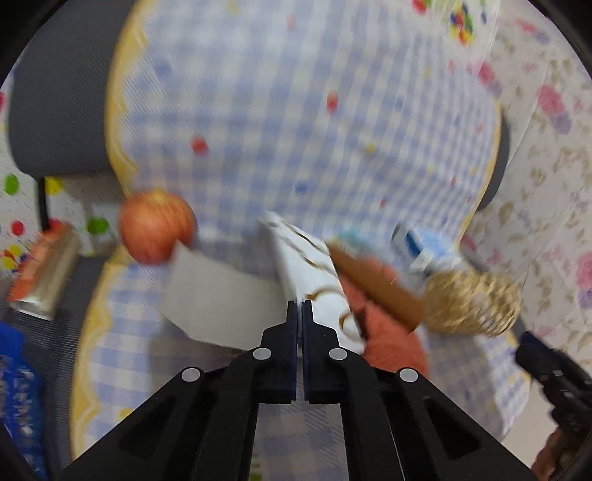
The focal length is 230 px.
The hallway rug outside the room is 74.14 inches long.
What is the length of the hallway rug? The hallway rug is 74.14 inches long.
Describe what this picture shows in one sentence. A black gripper reaches toward a chair covered with a blue-and-white checked cloth, on which sit an apple, a pale card, a white item with gold stripes, a brown stick-like object, an orange-red cloth and a golden woven item.
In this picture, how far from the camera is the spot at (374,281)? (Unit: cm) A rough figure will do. 20 centimetres.
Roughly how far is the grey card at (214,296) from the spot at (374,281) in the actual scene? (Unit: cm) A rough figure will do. 14 centimetres.
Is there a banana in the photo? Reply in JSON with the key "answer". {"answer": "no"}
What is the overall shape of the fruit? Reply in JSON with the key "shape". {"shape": "round"}
